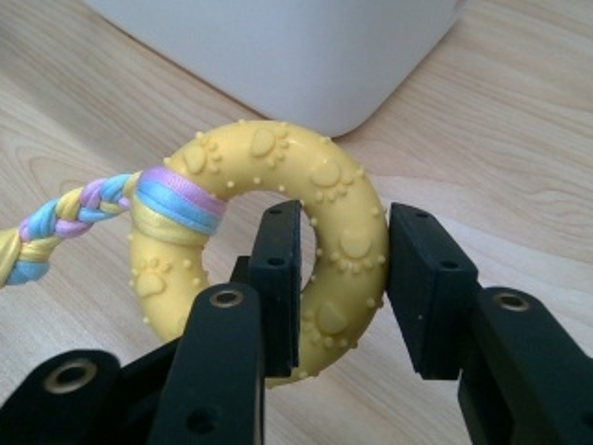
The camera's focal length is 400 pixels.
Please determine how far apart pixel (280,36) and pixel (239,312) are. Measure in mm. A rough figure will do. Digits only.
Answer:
138
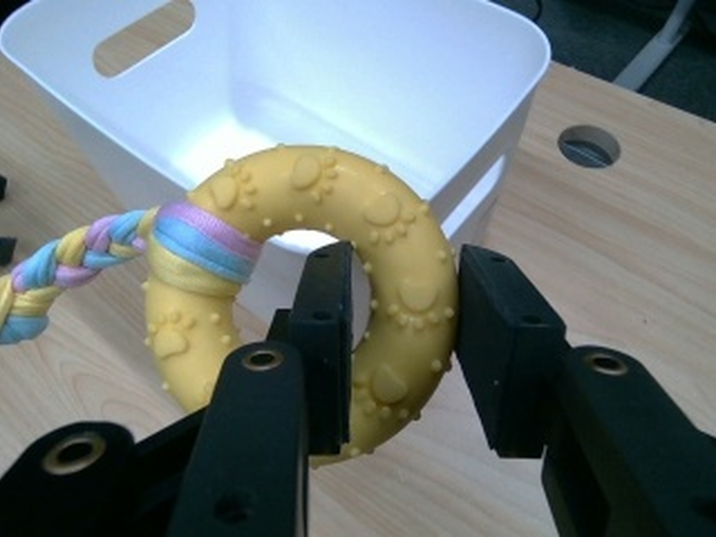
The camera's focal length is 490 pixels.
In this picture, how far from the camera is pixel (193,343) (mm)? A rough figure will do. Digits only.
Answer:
100
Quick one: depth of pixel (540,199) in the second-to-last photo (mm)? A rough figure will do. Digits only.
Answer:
210
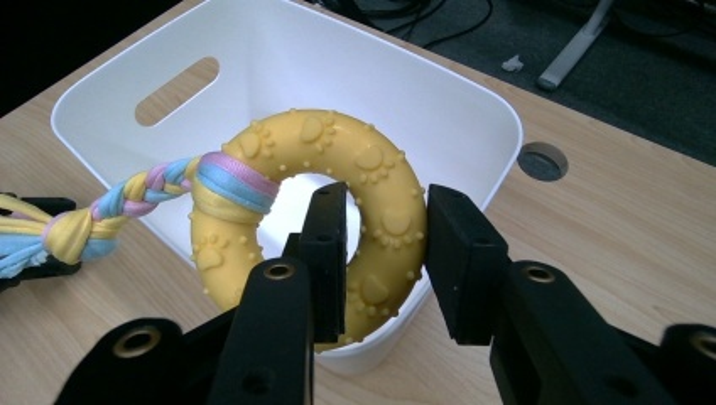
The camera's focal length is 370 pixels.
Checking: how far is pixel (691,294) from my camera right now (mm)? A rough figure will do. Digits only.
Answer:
297
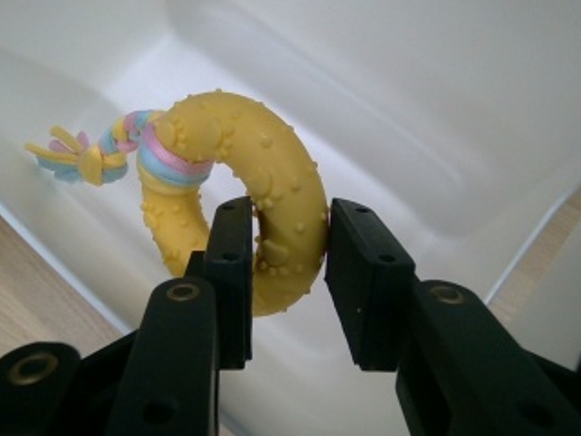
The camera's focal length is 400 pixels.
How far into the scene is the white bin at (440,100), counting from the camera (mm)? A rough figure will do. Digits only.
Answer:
228
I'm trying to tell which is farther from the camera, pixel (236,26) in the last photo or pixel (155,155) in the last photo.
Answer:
pixel (236,26) in the last photo
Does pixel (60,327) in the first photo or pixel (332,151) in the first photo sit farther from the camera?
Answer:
pixel (60,327) in the first photo
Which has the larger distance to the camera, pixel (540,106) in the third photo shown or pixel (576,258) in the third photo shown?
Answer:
pixel (540,106) in the third photo shown
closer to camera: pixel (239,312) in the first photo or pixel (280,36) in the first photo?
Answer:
pixel (239,312) in the first photo
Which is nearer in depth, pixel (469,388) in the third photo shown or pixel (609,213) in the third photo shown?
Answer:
pixel (469,388) in the third photo shown
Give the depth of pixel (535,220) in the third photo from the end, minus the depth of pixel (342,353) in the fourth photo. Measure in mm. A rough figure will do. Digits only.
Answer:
137
